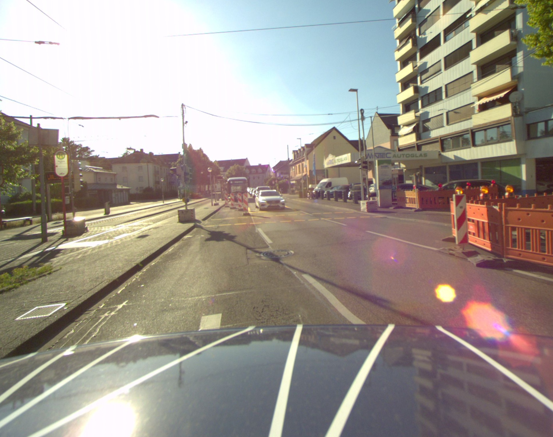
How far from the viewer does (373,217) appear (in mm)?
14107

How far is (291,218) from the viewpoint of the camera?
47.0 feet

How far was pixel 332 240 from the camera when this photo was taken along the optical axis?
8.30m

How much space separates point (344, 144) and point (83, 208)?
4384 cm

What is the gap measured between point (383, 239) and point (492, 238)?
10.7ft

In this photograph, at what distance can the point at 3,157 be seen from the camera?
1603 centimetres

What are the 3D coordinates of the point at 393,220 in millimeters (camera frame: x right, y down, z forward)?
(5592, 90, 12485)

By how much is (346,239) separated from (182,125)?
1033cm

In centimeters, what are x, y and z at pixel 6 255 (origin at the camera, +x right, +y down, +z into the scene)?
(-874, 112, 987)

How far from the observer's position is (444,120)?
24.2 metres

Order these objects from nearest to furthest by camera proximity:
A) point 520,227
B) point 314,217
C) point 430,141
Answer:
point 520,227 < point 314,217 < point 430,141

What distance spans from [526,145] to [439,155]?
7373mm

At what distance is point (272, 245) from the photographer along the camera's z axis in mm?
8094

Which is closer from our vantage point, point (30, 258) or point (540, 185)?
point (30, 258)

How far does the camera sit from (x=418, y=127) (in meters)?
27.9

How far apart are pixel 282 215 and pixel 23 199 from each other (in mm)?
30430

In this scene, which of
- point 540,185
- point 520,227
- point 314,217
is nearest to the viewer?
point 520,227

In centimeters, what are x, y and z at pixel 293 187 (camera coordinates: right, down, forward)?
(442, -785, 6639)

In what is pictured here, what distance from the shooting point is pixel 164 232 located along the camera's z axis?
11418 millimetres

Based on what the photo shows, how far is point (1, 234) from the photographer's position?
1545cm

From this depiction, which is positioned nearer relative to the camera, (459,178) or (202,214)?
(202,214)

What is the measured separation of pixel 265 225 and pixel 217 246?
415 cm

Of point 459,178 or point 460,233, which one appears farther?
point 459,178
